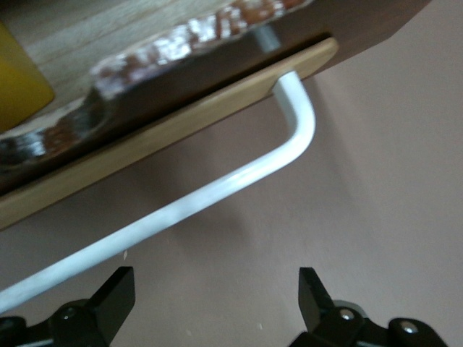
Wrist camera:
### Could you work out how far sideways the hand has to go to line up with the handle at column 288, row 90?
Right by 1.4 in.

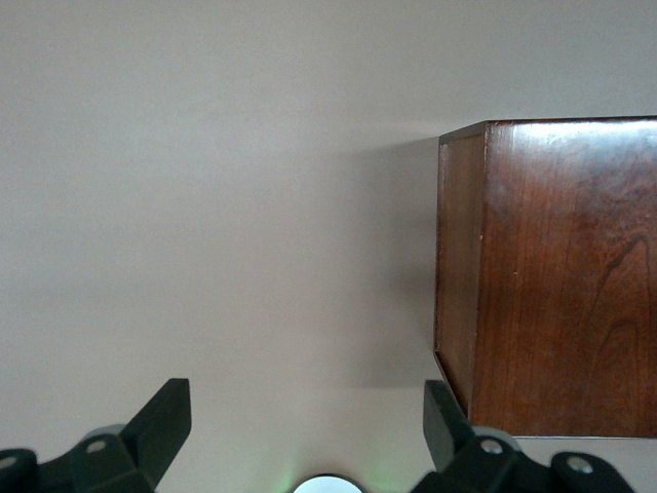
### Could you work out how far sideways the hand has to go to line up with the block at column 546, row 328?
Right by 9.3 in.

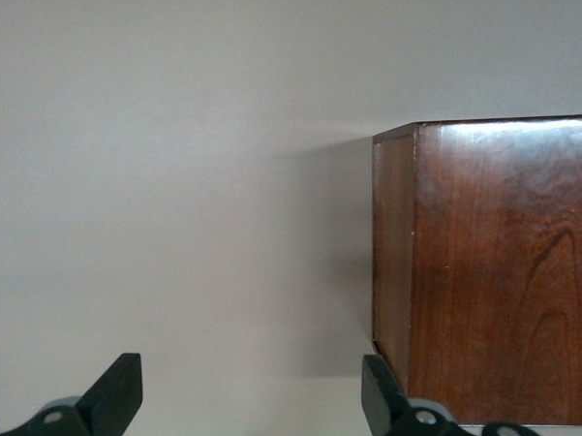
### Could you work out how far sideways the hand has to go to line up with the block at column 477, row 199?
Right by 8.6 in.

